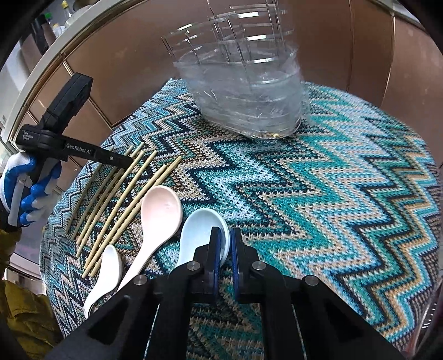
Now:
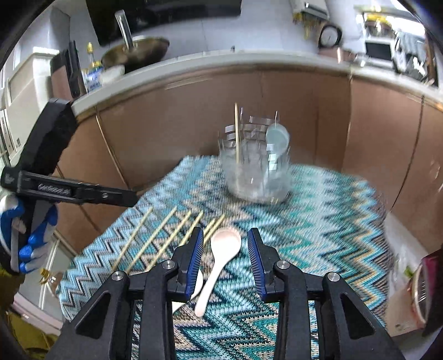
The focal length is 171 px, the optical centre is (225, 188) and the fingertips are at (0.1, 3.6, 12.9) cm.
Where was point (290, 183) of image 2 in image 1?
[303, 110]
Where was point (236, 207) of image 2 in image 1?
[203, 144]
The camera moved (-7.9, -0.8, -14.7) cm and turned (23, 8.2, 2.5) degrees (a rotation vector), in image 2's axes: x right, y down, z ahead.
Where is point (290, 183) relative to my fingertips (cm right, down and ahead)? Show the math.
Match in image 1: (303, 110)
Lens distortion: large, but it mostly cancels out here
Corrected for the turn = (303, 110) rotated by (-23, -8.2, -2.5) degrees = (268, 183)
Parallax in x = 268 - 290 = -22 px
Pixels from centre = 268 - 225 = 43 px
Depth = (focal length * move right - pixels from centre * move ahead) / parallax = (171 * (-7.9) - 43 * (-14.7)) / (-22) = (-1350.9 - (-632.1)) / (-22) = -718.8 / (-22) = 32.7 cm
Right of the camera ≈ 13.0 cm
Down from the camera ≈ -1.1 cm
From the fingertips = (right, down, depth) - fingertips = (13.0, -1.1, 32.7) - (0.1, 3.6, 12.9) = (12.9, -4.7, 19.8) cm
Would the fingertips close on that exact spot? no
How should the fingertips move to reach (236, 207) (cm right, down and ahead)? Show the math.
Match in image 1: (203, 144)
Lens distortion: small
Corrected for the turn = (203, 144) rotated by (-23, -8.2, -2.5) degrees = (177, 215)
Parallax in x = 177 - 236 = -59 px
Pixels from centre = 177 - 225 = -48 px
Depth = (focal length * move right - pixels from centre * move ahead) / parallax = (171 * (-7.9) - (-48) * (-14.7)) / (-59) = (-1350.9 - 705.6) / (-59) = -2056.5 / (-59) = 34.9 cm
Right of the camera = (x - centre x) * depth / focal length = (236 - 225) * 34.9 / 171 = 2.2 cm
Down from the camera = (y - centre y) * depth / focal length = (207 - 188) * 34.9 / 171 = 3.9 cm
From the fingertips = (right, down, depth) - fingertips = (2.2, 3.9, 34.9) - (0.1, 3.6, 12.9) = (2.1, 0.3, 22.0) cm
Would the fingertips close on that exact spot? no
